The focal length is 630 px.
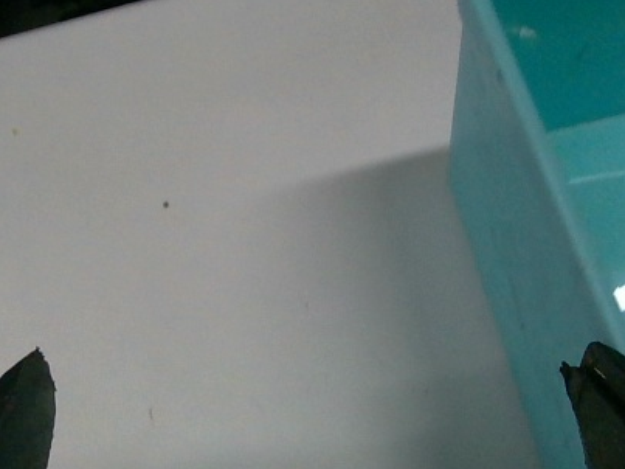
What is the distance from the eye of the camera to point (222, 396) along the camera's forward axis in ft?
0.706

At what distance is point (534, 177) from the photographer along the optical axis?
13.0 centimetres

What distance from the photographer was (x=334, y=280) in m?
0.231

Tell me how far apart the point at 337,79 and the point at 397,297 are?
3.79 inches

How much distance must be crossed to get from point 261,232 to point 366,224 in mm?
40

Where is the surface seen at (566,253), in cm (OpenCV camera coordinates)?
(4.8, 0.4, 12.4)

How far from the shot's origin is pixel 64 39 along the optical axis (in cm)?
27.7

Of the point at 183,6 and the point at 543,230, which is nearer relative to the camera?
the point at 543,230

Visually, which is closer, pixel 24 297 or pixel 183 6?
pixel 24 297

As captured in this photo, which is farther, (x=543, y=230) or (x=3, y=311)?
(x=3, y=311)

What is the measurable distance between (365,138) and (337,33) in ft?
0.176

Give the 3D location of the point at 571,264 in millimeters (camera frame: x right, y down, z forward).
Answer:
(49, 6, 123)

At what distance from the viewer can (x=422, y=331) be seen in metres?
0.223

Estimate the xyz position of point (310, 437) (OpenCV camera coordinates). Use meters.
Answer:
(-0.001, 0.068, 0.210)

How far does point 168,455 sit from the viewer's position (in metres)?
0.208

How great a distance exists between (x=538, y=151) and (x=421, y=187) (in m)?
0.118

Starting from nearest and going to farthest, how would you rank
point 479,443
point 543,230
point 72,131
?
point 543,230
point 479,443
point 72,131

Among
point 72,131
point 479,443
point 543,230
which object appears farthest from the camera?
point 72,131

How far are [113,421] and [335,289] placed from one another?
9.0 centimetres

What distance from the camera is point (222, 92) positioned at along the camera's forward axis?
0.263 meters

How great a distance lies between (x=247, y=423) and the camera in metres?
0.212

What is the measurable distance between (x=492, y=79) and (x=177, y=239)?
0.138 m

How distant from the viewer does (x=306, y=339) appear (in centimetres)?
22.2
